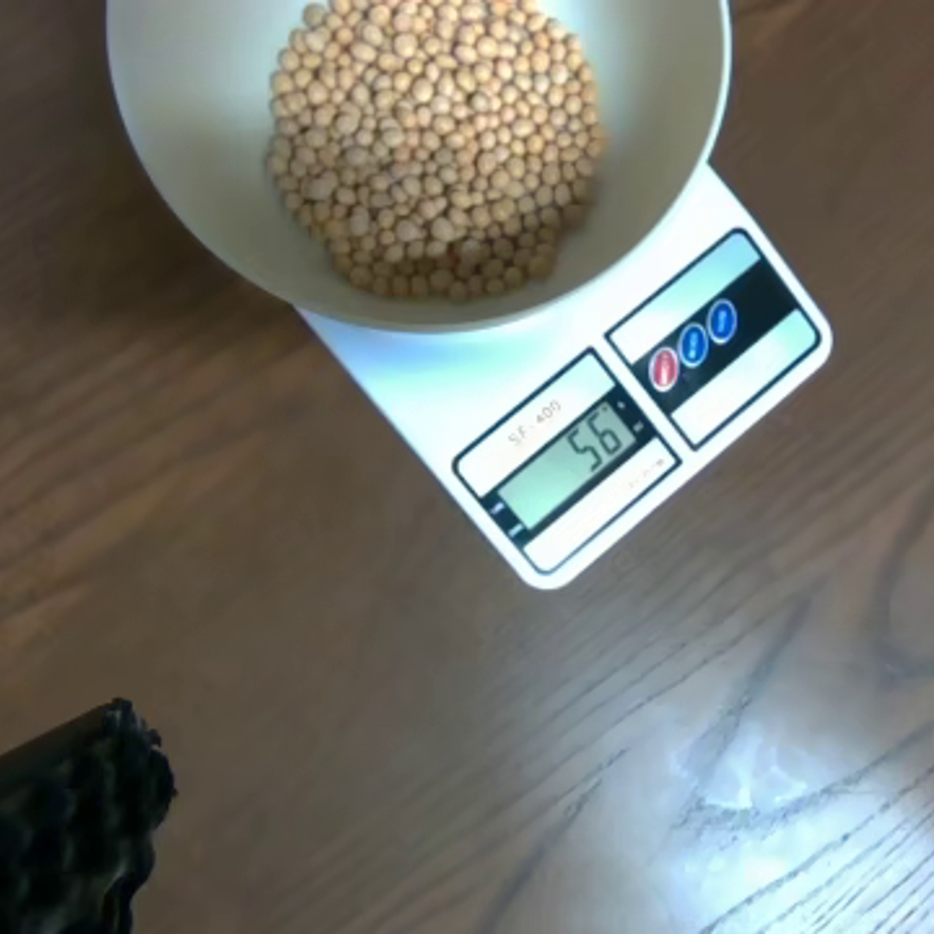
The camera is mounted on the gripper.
What is the current distance between the fingertips and the display at (595, 442)?
a: 1.3 in b: 2.5 in c: 8.7 in d: 4.6 in
c
Tell me whether the jaws would still fall short of the bowl at (190, 47) once pushed 4 in along their axis.
a: No b: Yes
b
What vertical correction in the tool frame aligns the tool tip with the bowl at (190, 47)?
a: 3.0 in up b: 3.0 in down
a
